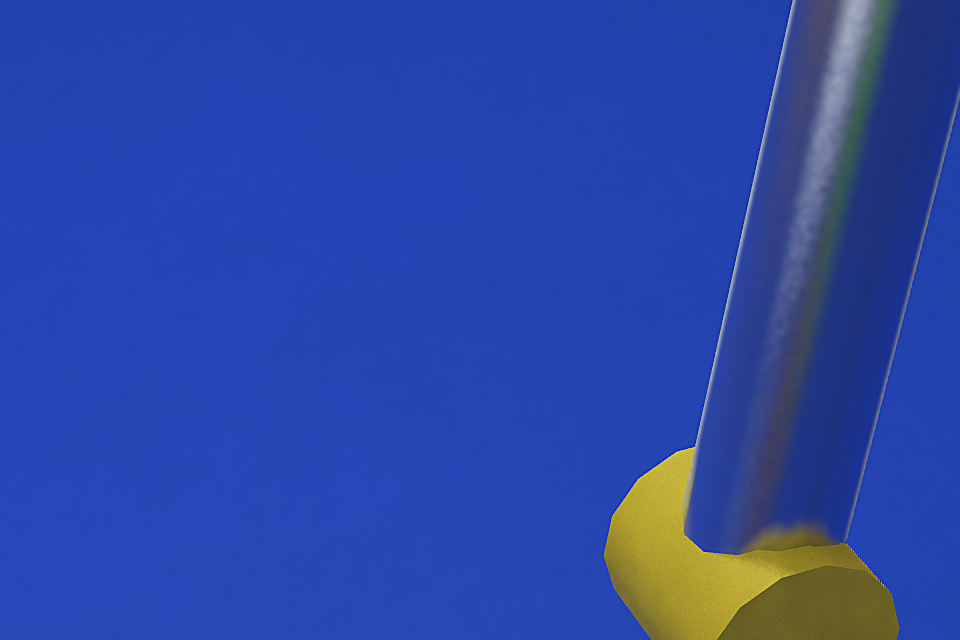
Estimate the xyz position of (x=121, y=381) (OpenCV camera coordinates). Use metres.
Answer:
(-0.146, 0.025, 1.025)

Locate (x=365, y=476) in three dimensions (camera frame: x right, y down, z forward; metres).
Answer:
(-0.044, 0.060, 0.958)

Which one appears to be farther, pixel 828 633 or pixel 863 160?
pixel 828 633

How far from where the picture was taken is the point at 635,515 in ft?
2.231

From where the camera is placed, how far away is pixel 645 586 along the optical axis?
67.1cm

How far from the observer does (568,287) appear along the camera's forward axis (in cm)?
106.8

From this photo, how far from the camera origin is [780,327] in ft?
2.032

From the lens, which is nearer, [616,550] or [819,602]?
[819,602]

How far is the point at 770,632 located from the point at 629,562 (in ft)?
0.168

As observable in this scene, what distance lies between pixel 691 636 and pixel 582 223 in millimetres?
483

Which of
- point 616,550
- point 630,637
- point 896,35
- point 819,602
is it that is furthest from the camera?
point 630,637

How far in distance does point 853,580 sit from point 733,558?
31 mm

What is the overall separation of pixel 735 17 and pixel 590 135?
0.475 ft

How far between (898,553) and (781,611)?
268 millimetres

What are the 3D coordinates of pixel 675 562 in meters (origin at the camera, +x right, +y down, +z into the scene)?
(0.051, 0.064, 0.660)

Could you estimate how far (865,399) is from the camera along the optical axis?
631mm

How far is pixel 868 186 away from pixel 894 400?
39.5cm

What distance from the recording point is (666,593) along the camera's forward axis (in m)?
0.660

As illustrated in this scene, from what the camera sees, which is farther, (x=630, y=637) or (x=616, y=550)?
(x=630, y=637)

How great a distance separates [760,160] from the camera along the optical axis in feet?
2.035

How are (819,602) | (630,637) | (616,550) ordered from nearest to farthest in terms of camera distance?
(819,602) → (616,550) → (630,637)

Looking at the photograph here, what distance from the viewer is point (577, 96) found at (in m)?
1.219

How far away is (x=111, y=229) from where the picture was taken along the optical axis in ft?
3.719
